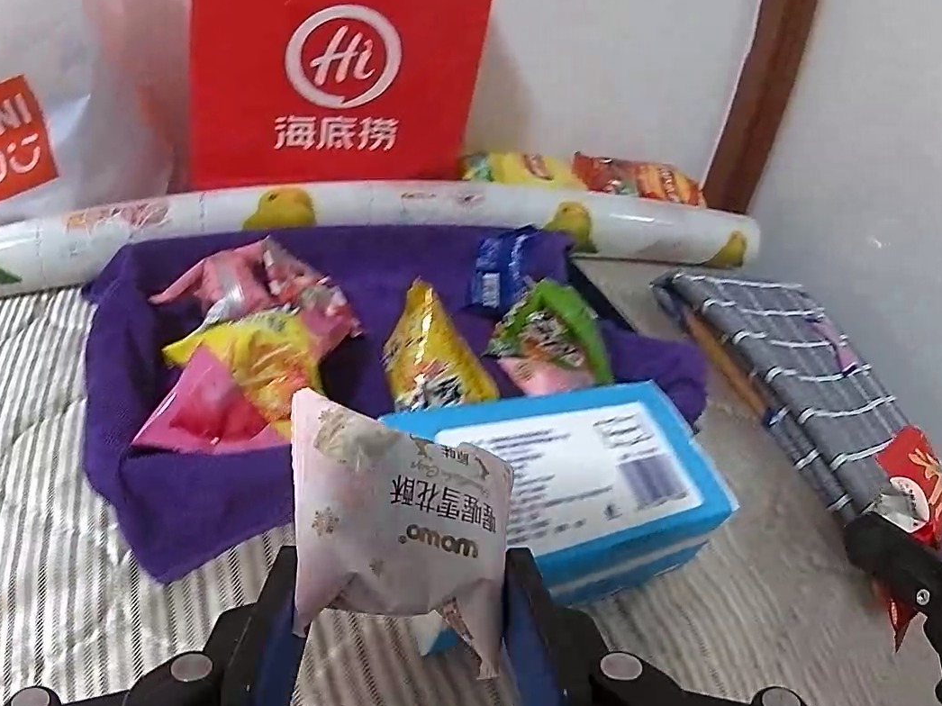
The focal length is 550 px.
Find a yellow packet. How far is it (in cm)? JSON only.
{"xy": [430, 366], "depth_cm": 28.5}
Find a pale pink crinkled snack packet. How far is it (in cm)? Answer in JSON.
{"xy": [401, 520], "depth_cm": 10.6}
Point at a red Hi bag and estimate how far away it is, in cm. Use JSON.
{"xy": [335, 45], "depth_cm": 33.4}
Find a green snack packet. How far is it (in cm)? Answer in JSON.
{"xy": [550, 326], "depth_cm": 30.7}
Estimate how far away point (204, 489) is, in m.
0.225
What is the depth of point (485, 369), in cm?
32.4
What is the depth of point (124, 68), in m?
0.306
